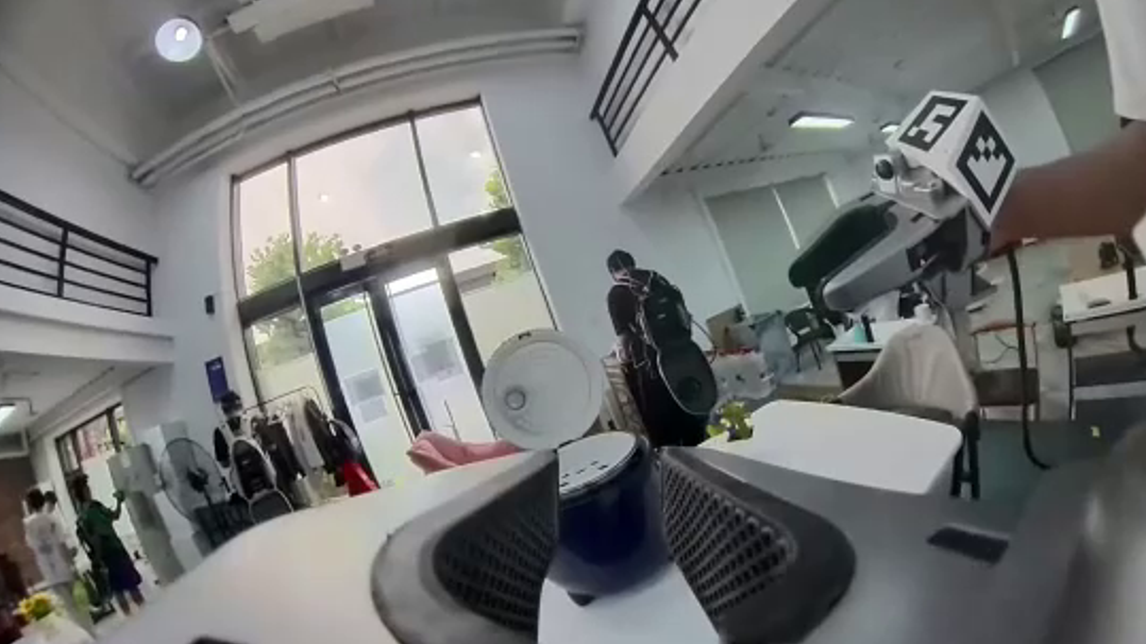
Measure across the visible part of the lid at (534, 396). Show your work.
Real span ≈ 26.7 cm
Edge pixels: (499, 433), (583, 348)
Span in pixels = √((583 − 499)² + (433 − 348)²) = 120 px
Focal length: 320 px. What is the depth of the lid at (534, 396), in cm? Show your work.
Distance from the camera = focal length × real span ÷ span in pixels = 320 × 26.7 ÷ 120 = 71.2 cm
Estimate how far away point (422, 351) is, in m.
3.076
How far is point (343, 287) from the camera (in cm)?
288.8
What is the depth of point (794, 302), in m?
4.214
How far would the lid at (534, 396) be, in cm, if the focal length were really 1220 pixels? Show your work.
Distance from the camera = focal length × real span ÷ span in pixels = 1220 × 26.7 ÷ 120 = 271.4 cm
